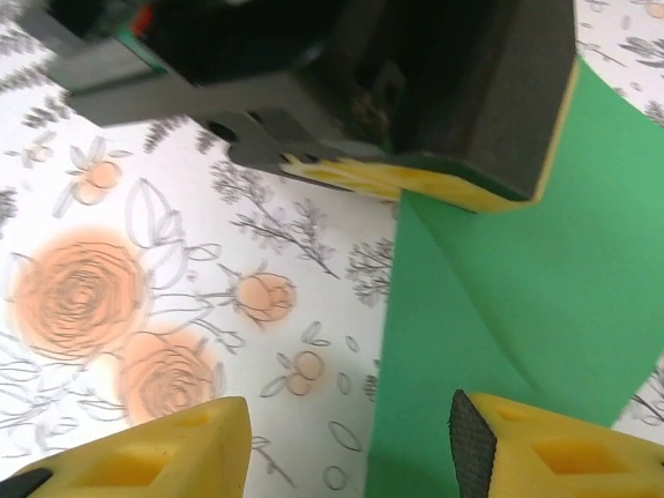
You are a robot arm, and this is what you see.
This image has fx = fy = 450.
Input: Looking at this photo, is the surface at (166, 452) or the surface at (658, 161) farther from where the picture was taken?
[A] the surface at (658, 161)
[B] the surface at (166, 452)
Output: [A]
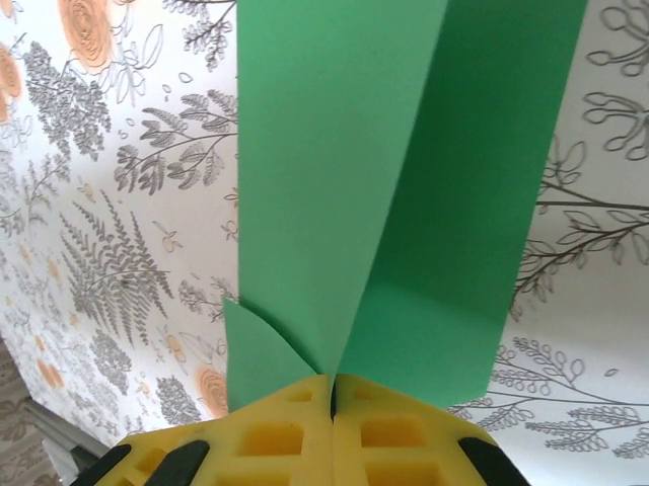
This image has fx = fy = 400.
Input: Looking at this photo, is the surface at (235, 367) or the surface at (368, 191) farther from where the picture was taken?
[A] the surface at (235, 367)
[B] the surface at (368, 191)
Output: [A]
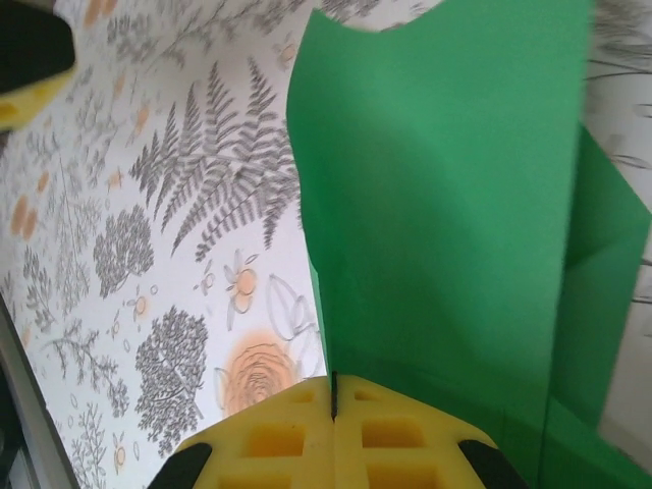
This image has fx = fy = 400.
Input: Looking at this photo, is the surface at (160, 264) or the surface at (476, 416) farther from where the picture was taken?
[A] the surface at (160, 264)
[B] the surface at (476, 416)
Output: [A]
